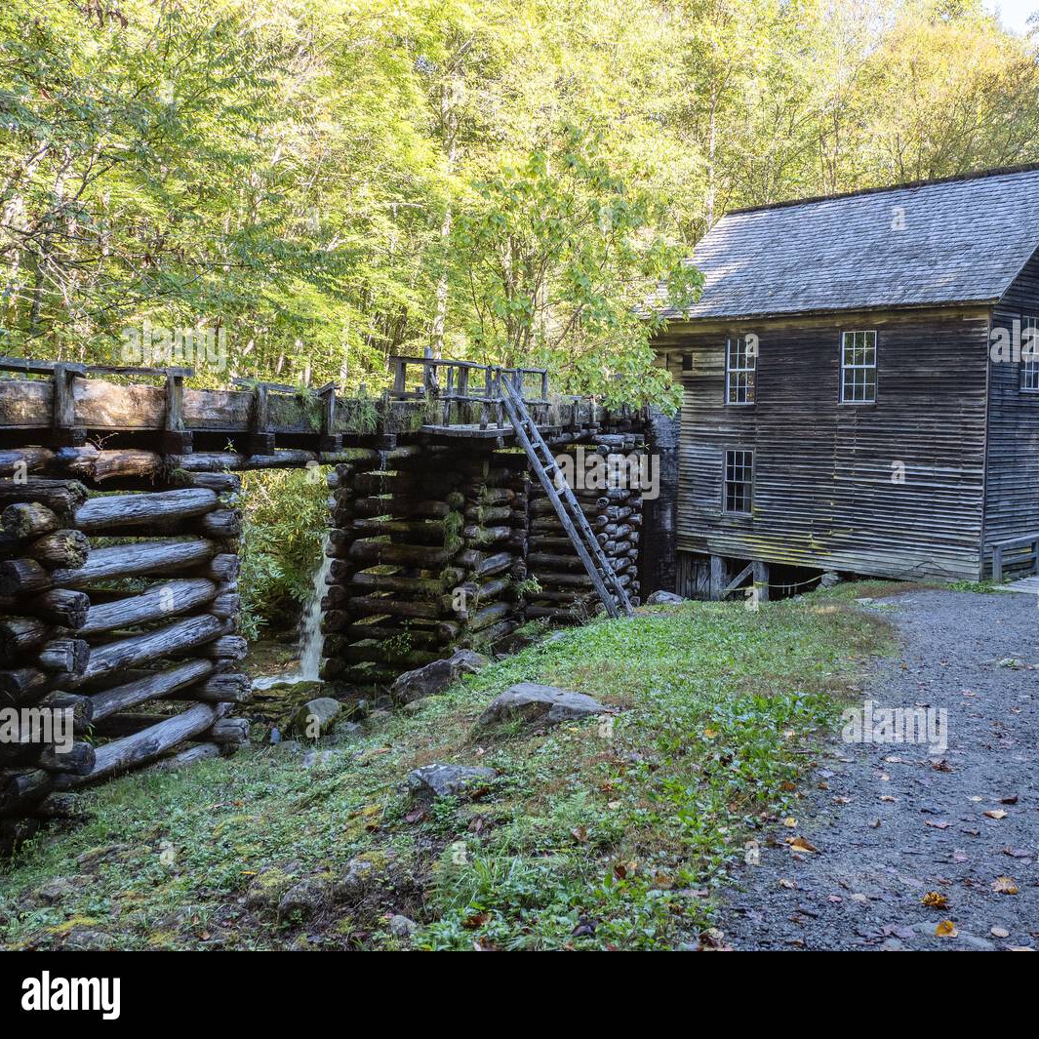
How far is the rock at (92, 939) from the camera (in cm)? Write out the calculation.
Edge pixels: (62, 942), (117, 943)
Actual size ≈ 32.0 cm
Apparent size = √((117 - 62)² + (943 - 942)²) = 55 px
Focal length ≈ 900 px
Depth = focal length · actual size / apparent size = 900 · 32.0 / 55 = 523.6 cm
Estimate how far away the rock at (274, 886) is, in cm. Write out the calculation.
Edge pixels: (250, 882), (295, 882)
Actual size ≈ 28.4 cm
Apparent size = 295 - 250 = 45 px
Depth = focal length · actual size / apparent size = 900 · 28.4 / 45 = 568.0 cm
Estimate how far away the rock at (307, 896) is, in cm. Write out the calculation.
Edge pixels: (281, 920), (327, 880)
Actual size ≈ 36.1 cm
Apparent size = √((327 - 281)² + (920 - 880)²) = 61 px
Depth = focal length · actual size / apparent size = 900 · 36.1 / 61 = 532.6 cm
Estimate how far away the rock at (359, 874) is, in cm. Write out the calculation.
Edge pixels: (373, 852), (343, 902)
Actual size ≈ 35.1 cm
Apparent size = √((373 - 343)² + (902 - 852)²) = 58 px
Depth = focal length · actual size / apparent size = 900 · 35.1 / 58 = 544.7 cm
